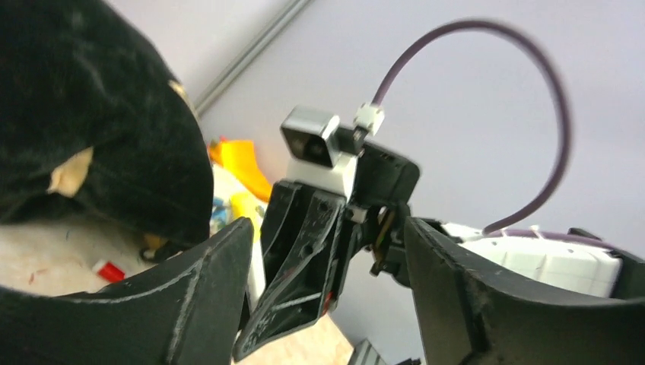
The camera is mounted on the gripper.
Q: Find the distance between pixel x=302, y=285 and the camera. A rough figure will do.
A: About 25 centimeters from the camera.
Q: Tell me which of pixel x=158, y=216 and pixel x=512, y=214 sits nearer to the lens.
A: The closer one is pixel x=158, y=216.
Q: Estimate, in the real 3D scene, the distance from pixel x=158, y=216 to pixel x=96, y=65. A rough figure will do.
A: About 16 centimeters.
